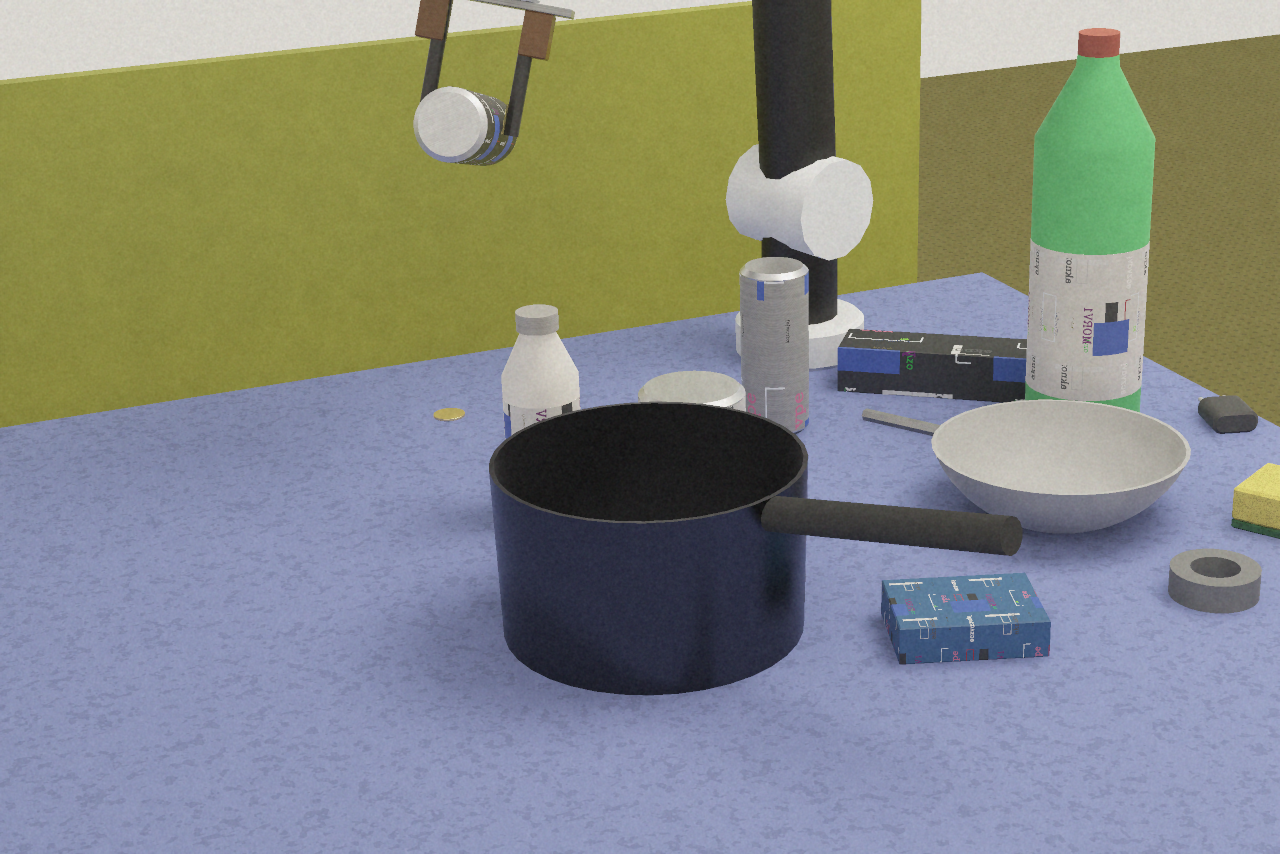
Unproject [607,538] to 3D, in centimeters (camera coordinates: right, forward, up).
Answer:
(-1.9, 124.5, -6.5)

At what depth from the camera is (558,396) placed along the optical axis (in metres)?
1.482

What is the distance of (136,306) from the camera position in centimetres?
190.4

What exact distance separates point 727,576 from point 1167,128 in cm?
500.8

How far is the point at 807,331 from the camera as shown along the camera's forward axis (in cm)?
164.7

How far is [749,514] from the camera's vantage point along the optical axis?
125.7 cm

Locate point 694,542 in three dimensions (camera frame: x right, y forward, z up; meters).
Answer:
(0.032, 1.247, -0.068)

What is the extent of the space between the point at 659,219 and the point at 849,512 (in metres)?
0.889

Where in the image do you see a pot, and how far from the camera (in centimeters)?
(676, 572), 125.1 centimeters

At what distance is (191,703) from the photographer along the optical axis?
129.2 cm

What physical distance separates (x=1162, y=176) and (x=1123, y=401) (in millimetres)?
4055

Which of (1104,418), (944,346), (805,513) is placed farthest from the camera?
(944,346)

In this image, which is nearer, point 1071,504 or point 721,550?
point 721,550

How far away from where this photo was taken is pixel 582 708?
1270 millimetres

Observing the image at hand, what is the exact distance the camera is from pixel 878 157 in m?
2.136

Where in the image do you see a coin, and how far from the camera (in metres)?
[449,414], 1.730 metres

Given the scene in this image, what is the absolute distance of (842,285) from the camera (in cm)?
216.9

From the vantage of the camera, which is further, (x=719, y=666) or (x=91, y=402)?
(x=91, y=402)

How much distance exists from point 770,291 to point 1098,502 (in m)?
0.323
